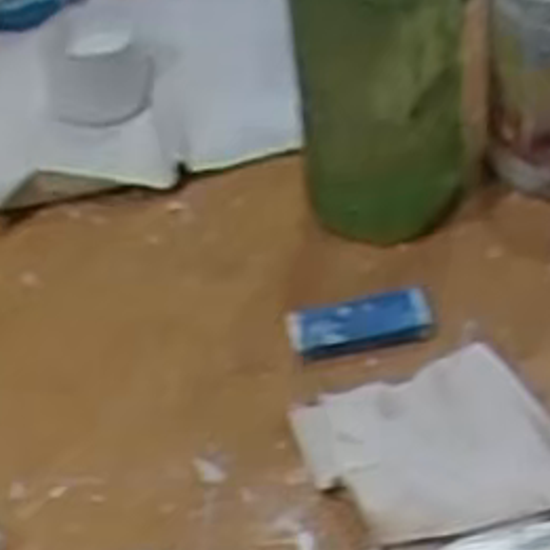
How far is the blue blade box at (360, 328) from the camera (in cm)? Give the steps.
Endpoints: (290, 340), (431, 309)
Actual size ~ 7.3 cm
Apparent size = sqrt((431 - 290)**2 + (340 - 309)**2) = 144 px
Focal length ~ 1340 px
Distance from the camera = focal length * actual size / apparent size = 1340 * 7.3 / 144 = 67.9 cm
